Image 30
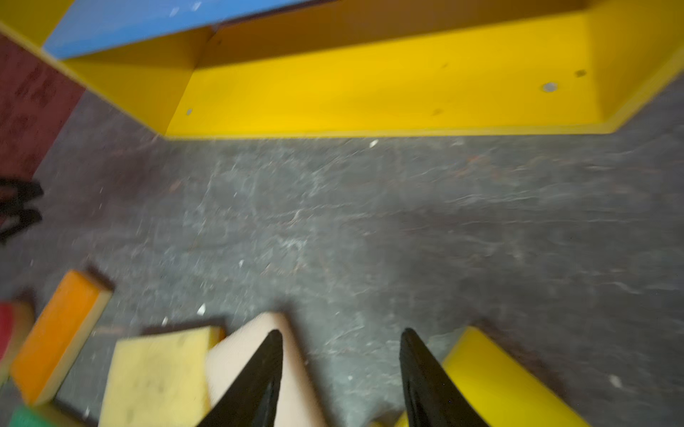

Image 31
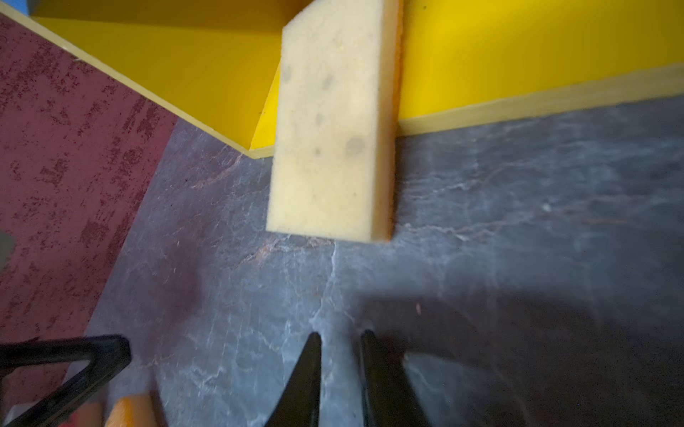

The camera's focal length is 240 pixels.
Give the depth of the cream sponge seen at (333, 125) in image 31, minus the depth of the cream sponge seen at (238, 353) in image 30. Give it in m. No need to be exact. -0.09 meters
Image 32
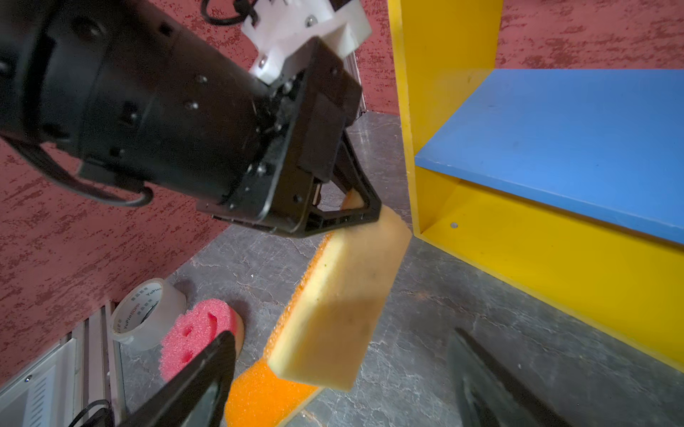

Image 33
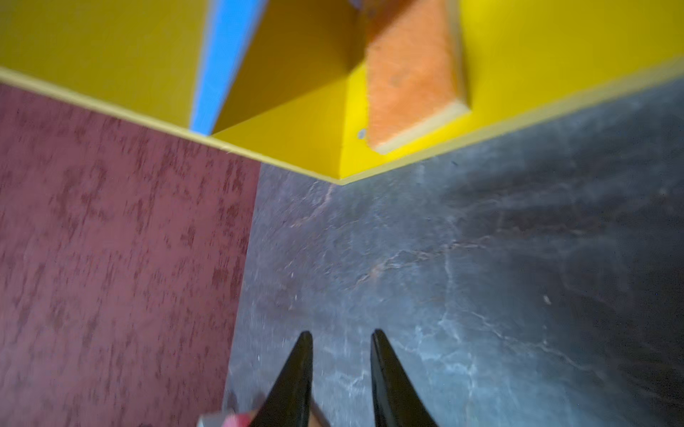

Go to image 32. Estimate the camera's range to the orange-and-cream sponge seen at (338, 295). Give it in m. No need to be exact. 0.14 meters
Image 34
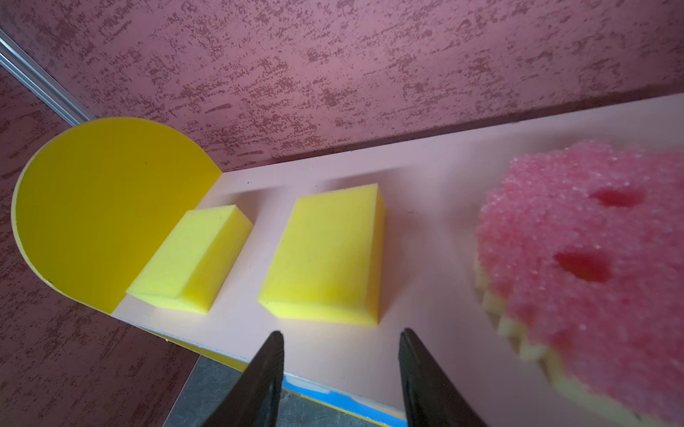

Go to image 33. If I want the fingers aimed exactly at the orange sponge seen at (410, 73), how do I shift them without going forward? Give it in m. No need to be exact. right by 0.05 meters and up by 0.09 meters
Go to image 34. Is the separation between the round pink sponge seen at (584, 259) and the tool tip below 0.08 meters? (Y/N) N
